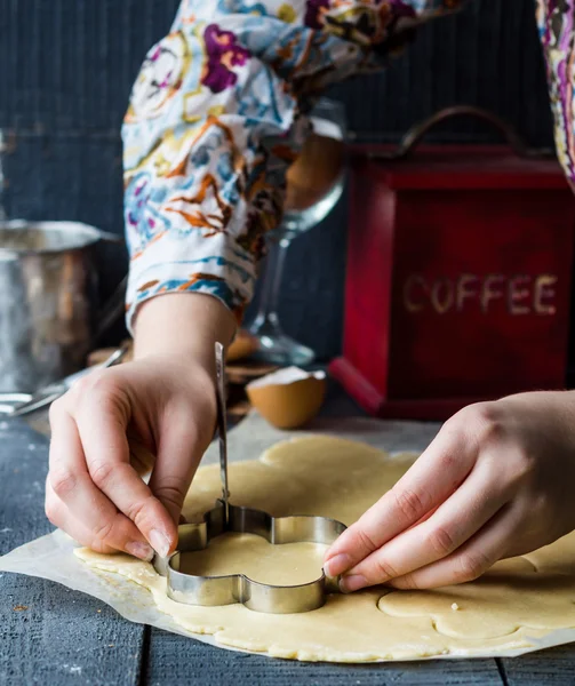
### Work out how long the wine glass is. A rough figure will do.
19 centimeters.

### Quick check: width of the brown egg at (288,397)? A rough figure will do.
5 centimeters.

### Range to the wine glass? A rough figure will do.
107 centimeters.

